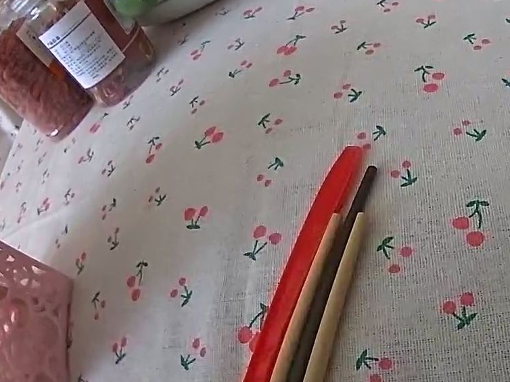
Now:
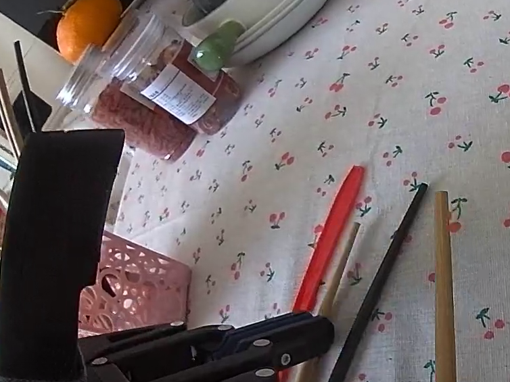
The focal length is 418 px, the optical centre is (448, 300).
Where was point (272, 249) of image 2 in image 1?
[188, 258]
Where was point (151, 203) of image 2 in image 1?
[29, 192]
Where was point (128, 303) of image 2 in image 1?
out of view
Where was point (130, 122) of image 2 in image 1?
[19, 80]
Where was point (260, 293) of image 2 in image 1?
[172, 321]
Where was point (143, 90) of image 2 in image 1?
[42, 35]
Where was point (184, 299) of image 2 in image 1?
[63, 325]
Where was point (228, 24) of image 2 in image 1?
out of view
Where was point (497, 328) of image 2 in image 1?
out of view
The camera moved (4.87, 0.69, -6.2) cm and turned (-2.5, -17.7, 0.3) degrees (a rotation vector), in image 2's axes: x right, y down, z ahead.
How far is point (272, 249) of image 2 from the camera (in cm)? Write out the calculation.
Same point in image 1: (188, 258)
Lens distortion: too large to triangulate
Depth ≈ 23.7 cm
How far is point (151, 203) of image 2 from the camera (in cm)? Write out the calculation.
Same point in image 1: (29, 192)
Lens distortion: too large to triangulate
Depth ≈ 32.0 cm
